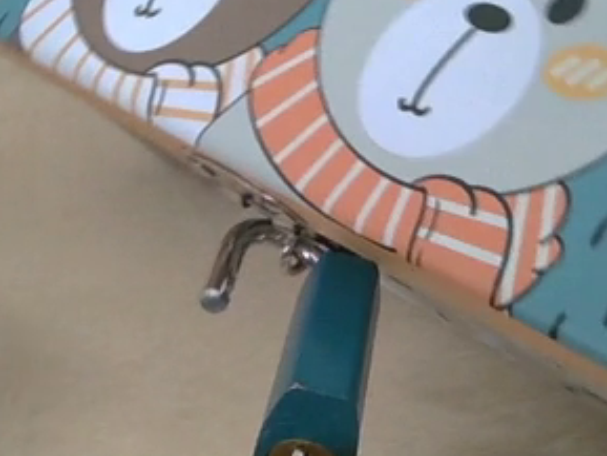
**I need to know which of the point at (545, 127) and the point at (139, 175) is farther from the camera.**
the point at (139, 175)

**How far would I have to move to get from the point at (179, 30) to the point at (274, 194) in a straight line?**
3.1 cm

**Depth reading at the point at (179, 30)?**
11.9 cm

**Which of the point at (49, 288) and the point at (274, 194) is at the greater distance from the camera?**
the point at (49, 288)

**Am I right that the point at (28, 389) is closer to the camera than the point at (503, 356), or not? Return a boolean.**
false

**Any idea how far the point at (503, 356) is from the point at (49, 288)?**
11.6 cm

